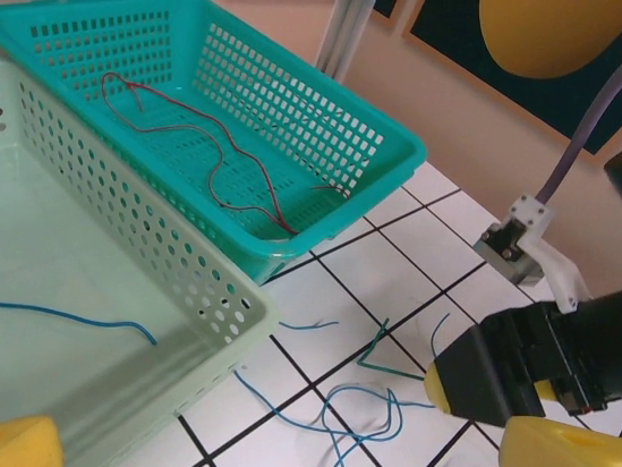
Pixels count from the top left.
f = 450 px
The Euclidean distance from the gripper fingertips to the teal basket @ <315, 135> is 44.7cm.
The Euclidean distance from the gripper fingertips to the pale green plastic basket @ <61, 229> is 34.5cm.
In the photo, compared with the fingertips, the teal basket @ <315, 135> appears higher.
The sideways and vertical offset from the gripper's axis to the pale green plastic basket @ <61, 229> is 18.3cm left and 6.2cm down.
